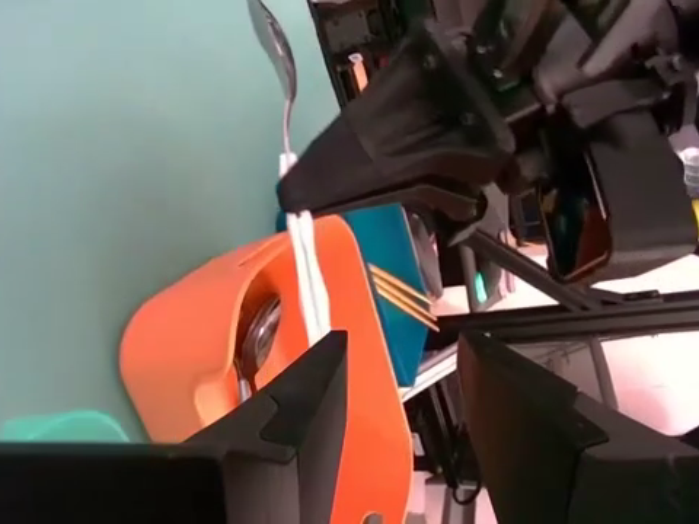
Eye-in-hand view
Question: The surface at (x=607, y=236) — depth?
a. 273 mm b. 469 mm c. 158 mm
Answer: c

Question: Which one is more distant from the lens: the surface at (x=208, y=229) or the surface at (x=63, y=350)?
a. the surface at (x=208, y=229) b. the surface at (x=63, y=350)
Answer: a

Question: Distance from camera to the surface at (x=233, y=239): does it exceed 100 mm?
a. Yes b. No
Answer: a

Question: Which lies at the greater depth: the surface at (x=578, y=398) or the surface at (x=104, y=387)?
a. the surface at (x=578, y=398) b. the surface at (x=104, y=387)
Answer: b

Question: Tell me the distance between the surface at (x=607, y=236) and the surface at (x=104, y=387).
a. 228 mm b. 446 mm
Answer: a

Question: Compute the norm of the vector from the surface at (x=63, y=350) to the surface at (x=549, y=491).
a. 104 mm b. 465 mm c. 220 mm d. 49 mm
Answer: c

